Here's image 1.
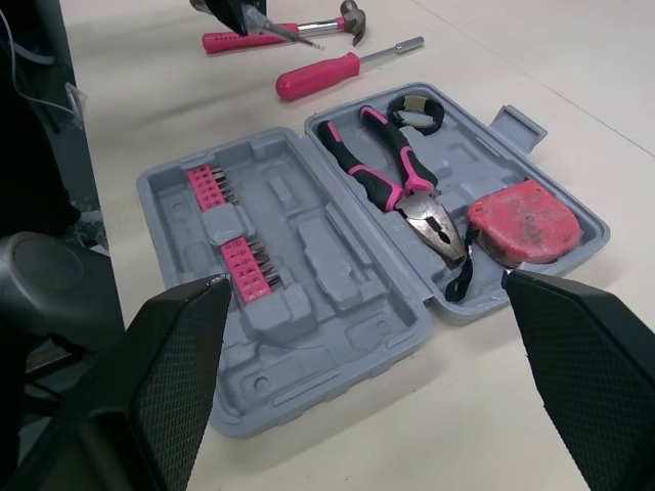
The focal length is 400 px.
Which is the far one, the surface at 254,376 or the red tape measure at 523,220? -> the red tape measure at 523,220
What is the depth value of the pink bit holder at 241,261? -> approx. 9.5 in
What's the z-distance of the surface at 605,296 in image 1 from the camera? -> approx. 2.9 in
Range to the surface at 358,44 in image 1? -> approx. 17.8 in
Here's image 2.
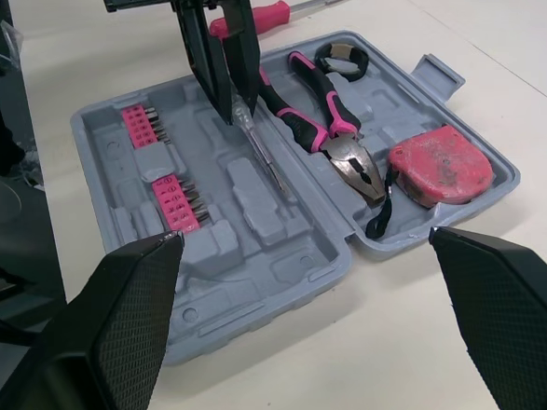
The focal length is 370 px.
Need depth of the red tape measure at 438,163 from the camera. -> approx. 9.3 in
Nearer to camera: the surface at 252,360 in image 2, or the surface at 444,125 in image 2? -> the surface at 252,360 in image 2
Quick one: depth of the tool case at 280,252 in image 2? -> approx. 8.8 in
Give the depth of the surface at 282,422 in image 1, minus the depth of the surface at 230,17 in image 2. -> -1.2 in
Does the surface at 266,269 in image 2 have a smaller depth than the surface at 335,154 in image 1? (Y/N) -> Y
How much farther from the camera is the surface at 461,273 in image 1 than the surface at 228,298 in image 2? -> 1.3 in
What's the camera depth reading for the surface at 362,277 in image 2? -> approx. 8.8 in
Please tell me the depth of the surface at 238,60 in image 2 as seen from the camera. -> approx. 9.1 in
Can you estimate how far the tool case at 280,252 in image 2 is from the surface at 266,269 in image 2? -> approx. 0.6 in
